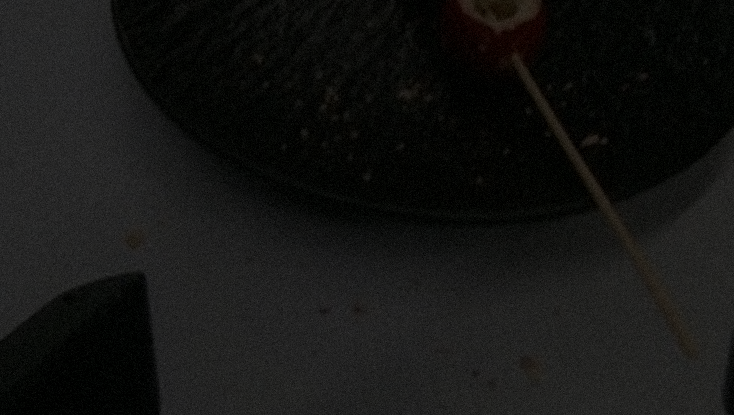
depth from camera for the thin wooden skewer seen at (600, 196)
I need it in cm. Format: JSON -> {"answer_cm": 16.3}
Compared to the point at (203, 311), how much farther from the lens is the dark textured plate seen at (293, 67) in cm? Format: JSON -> {"answer_cm": 3.6}
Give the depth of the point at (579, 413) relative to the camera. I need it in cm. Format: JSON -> {"answer_cm": 15.4}
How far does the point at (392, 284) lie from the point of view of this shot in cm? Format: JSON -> {"answer_cm": 17.4}
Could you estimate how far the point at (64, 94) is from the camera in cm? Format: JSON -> {"answer_cm": 21.2}
